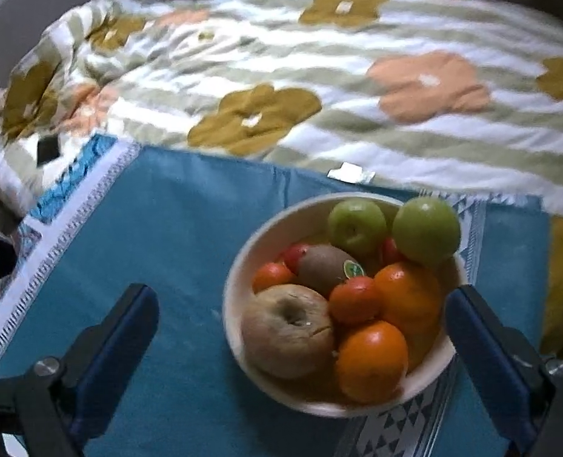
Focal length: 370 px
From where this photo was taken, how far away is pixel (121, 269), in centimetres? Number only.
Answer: 39.2
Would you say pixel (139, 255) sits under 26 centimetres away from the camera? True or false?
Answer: false
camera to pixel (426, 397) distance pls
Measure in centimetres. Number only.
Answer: 25.7
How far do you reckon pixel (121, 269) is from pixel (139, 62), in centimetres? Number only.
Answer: 94.5
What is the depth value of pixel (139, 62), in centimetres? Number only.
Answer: 107.4
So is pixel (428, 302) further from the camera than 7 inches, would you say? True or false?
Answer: true
